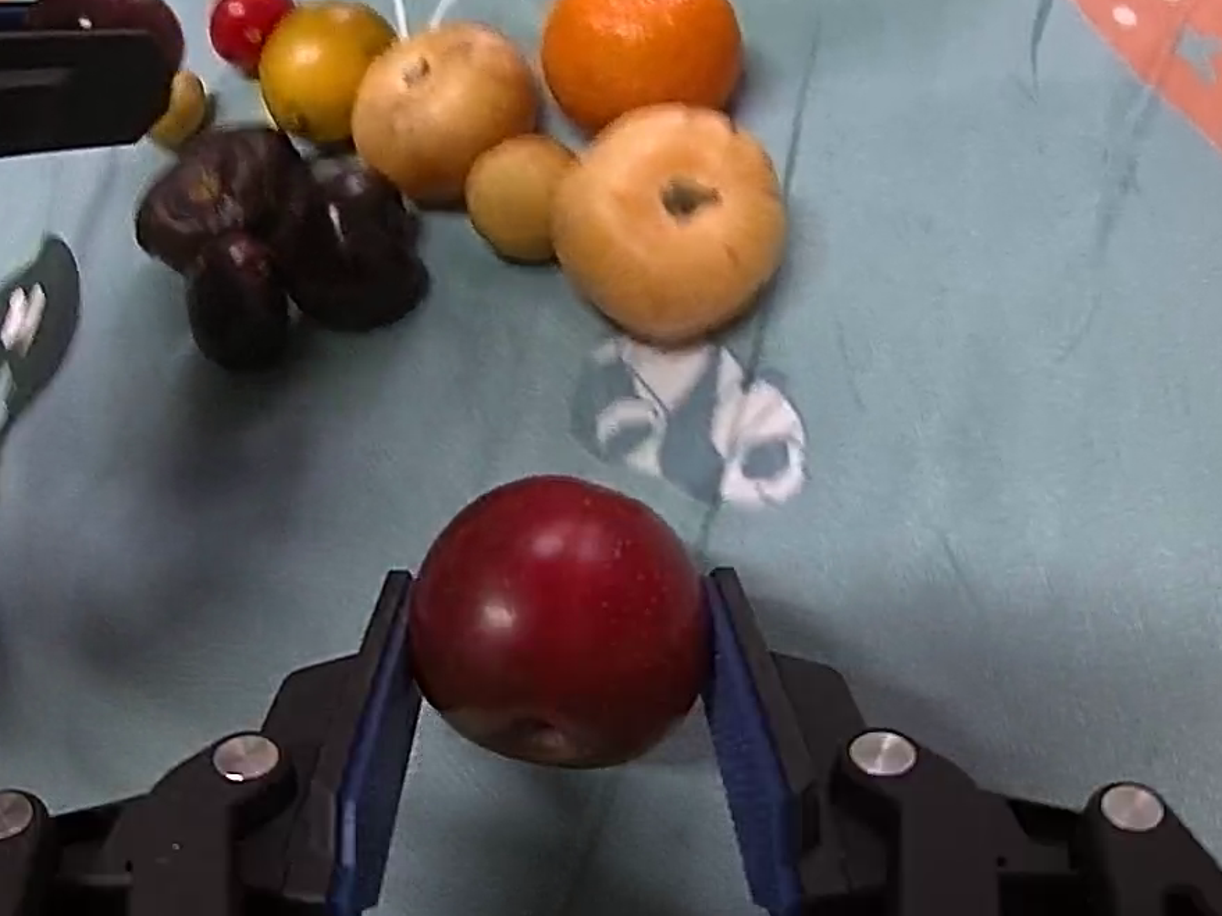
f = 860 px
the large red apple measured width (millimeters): 38
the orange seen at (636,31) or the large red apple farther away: orange
